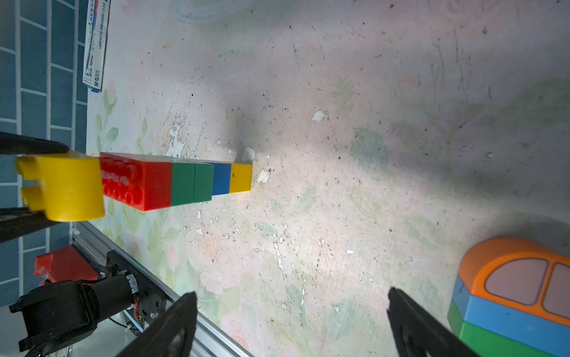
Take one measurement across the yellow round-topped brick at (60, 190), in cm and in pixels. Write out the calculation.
Real span ≈ 3.4 cm
Edge pixels: (56, 154), (64, 221)
Span in the image = sqrt((64 - 56)^2 + (221 - 154)^2) = 67 px
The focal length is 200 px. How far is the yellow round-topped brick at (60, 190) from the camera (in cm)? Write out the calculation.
Distance = focal length * real span / span in the image = 200 * 3.4 / 67 = 10.1 cm
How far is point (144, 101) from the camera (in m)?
0.361
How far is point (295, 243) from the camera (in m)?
0.235
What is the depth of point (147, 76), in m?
0.355
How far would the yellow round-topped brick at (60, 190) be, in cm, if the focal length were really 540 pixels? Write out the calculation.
Distance = focal length * real span / span in the image = 540 * 3.4 / 67 = 27.4 cm
